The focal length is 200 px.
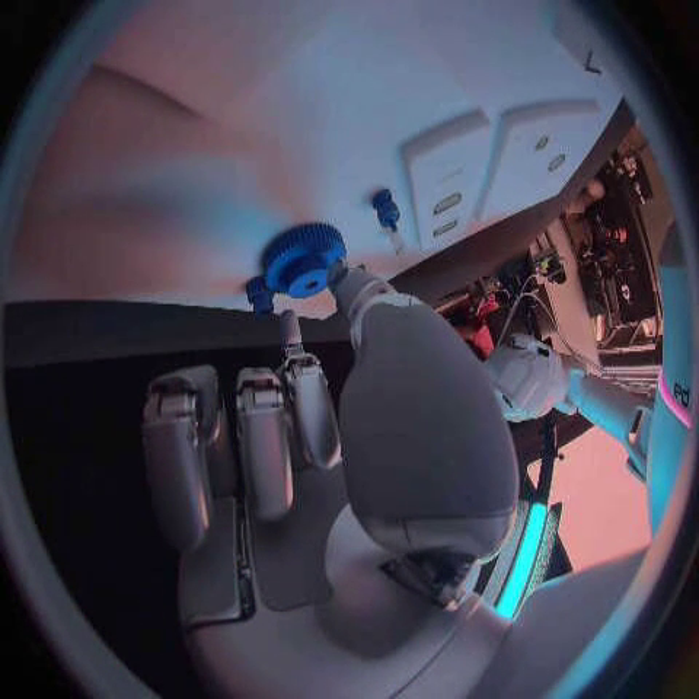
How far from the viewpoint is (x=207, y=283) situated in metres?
0.116

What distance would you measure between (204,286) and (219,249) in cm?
3.5

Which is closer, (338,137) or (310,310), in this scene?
(338,137)

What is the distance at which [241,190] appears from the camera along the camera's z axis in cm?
7.1

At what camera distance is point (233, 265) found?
0.115 metres

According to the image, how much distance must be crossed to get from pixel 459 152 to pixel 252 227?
121 millimetres

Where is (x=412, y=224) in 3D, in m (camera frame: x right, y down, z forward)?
(0.059, -0.085, 0.150)

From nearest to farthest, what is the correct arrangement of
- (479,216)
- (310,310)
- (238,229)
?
(238,229)
(479,216)
(310,310)

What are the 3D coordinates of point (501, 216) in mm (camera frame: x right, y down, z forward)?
(186, -125, 166)

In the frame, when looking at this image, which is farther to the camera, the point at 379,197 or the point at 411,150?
the point at 379,197

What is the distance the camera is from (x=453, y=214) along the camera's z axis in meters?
0.139

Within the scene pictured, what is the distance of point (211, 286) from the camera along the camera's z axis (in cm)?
12.1

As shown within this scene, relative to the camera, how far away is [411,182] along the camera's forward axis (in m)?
0.096

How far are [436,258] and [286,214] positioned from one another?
0.224 m

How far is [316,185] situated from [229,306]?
0.385ft

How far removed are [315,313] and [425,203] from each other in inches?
7.35

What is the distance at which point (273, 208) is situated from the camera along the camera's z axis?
0.294ft

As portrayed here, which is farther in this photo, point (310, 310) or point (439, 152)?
point (310, 310)

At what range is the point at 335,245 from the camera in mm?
124

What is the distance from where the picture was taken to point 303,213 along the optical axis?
0.334 feet

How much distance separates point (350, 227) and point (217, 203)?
0.089 m

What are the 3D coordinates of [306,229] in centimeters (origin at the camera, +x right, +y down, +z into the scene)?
(-2.3, -5.8, 11.0)

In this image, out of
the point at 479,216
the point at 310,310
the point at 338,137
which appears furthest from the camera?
the point at 310,310
